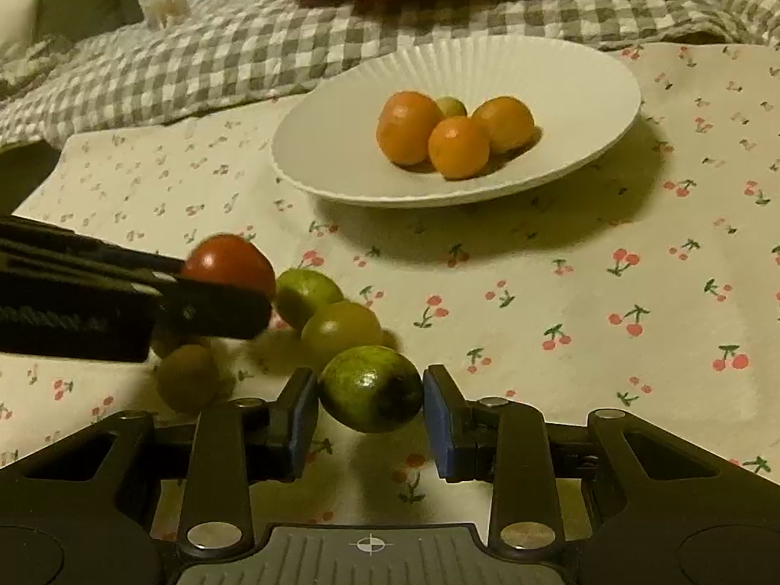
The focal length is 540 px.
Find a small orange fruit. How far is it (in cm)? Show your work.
Location: (508, 122)
Endpoints: (493, 98), (520, 147)
Apparent size = sqrt((520 - 493)**2 + (147 - 98)**2) = 56 px
Actual size ~ 3.1 cm
Depth = focal length * actual size / apparent size = 540 * 3.1 / 56 = 29.9 cm
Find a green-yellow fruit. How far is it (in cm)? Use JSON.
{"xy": [369, 387], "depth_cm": 13.1}
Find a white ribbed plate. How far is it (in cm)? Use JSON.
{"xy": [584, 99], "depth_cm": 28.5}
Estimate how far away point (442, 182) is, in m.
0.29
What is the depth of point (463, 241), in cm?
24.9
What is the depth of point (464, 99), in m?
0.35
